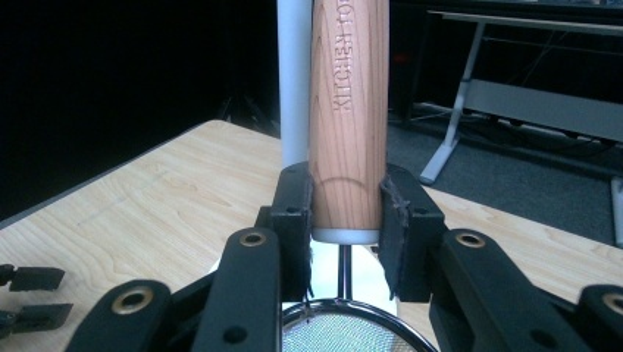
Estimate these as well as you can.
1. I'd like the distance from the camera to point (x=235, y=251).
66 mm
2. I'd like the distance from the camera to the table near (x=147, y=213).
463 mm
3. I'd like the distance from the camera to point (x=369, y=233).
94 mm
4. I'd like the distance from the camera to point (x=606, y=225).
1254 mm
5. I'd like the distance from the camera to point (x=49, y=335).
319 mm
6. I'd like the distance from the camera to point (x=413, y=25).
1685 mm
